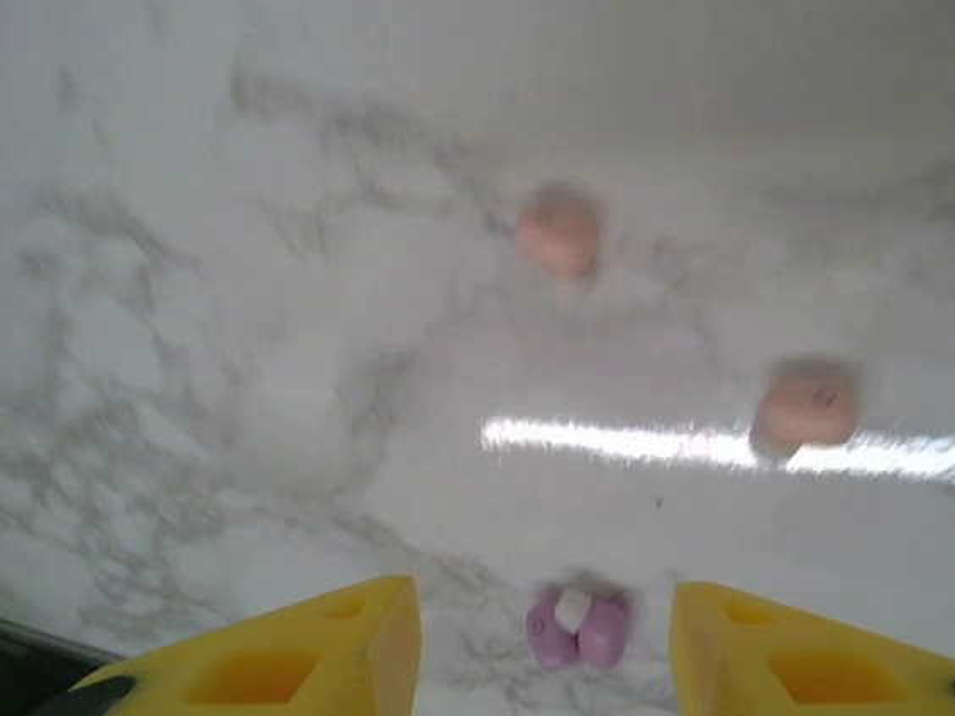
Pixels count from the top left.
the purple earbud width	3.2 cm.
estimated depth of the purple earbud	20.8 cm.
